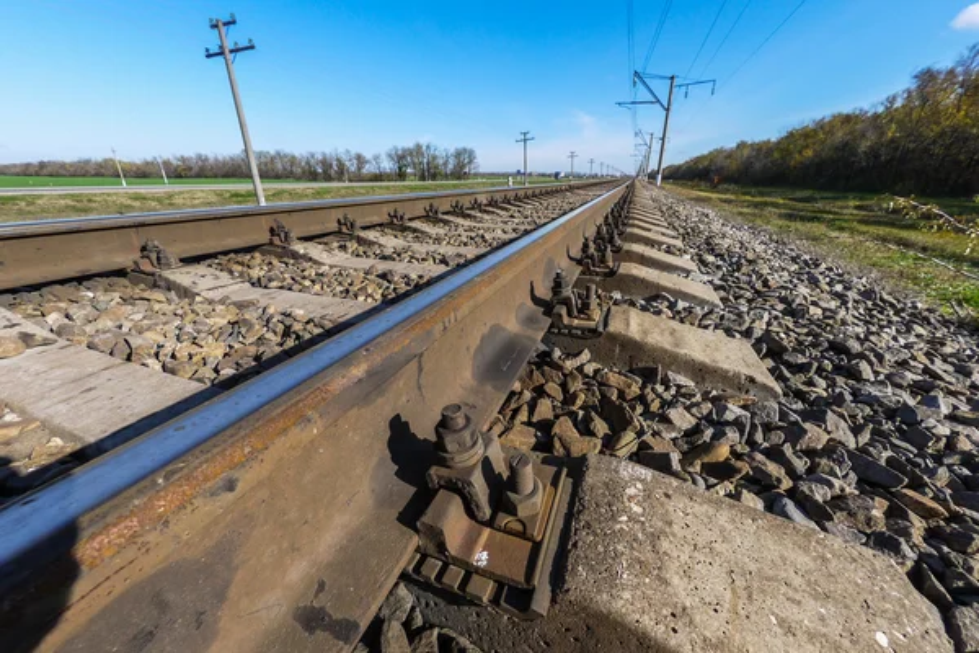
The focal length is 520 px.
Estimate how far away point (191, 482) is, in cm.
36.1
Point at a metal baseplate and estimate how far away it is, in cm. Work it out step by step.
Position in the image: (491, 521)
Edges: (457, 405), (509, 614)
Apparent span = √((509 - 457)² + (614 - 405)²) = 215 px
Real span ≈ 20.0 cm
Distance from the camera = focal length × real span / apparent span = 520 × 20.0 / 215 = 48.4 cm
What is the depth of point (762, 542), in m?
0.541
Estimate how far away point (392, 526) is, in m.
0.482
